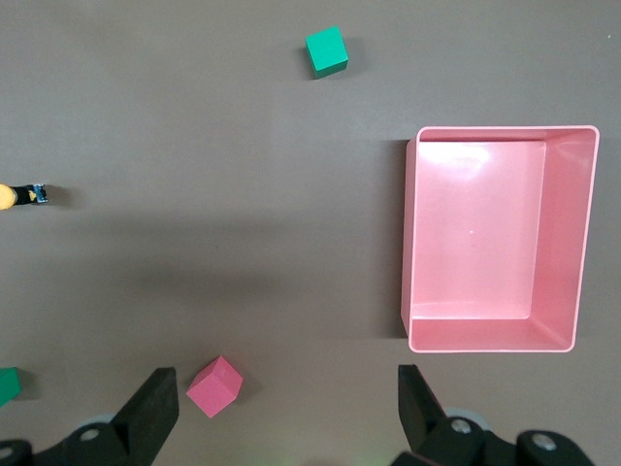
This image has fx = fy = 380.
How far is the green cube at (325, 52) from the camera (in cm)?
53.8
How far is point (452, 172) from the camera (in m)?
0.60
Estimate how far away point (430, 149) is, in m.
0.60
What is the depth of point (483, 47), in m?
0.57
